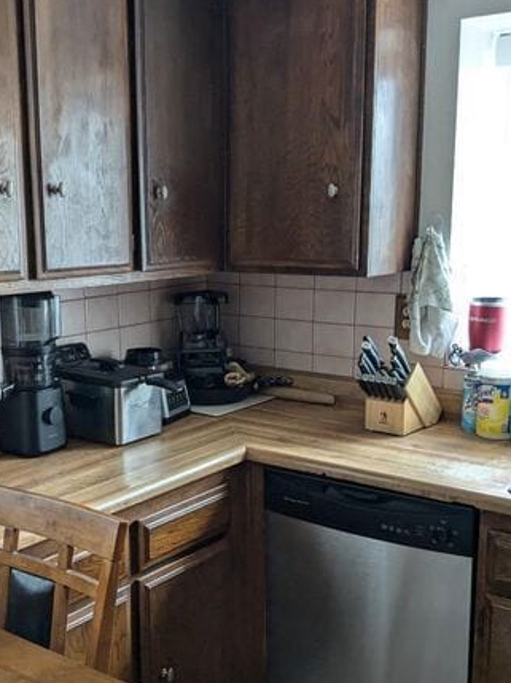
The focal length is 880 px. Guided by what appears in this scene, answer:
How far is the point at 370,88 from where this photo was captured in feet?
7.80

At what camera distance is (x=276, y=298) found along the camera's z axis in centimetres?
297

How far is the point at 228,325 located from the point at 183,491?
1015 millimetres

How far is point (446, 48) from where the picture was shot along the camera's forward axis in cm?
254

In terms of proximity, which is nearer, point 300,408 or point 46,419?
point 46,419

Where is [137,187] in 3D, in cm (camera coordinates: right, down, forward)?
(-32, -42, 239)

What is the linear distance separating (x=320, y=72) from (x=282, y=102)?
14cm

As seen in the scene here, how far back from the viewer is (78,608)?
1.89m

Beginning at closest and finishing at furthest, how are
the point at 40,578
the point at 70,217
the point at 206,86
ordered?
1. the point at 40,578
2. the point at 70,217
3. the point at 206,86

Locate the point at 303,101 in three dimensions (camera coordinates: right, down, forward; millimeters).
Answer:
(132, -670, 2481)

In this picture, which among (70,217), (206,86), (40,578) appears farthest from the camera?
(206,86)

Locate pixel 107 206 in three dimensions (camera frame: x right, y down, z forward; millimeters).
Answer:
(-390, -356, 2302)

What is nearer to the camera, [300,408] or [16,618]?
[16,618]

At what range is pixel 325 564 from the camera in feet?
7.48

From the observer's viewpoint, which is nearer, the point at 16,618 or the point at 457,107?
the point at 16,618

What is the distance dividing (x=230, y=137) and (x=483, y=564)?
140 cm

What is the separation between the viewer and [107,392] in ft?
7.67

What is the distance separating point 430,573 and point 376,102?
1.23 meters

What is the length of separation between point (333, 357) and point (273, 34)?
39.7 inches

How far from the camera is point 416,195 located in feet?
8.64

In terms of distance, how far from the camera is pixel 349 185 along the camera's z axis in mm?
2434

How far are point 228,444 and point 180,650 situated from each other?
0.54 meters

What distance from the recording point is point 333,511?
224 centimetres
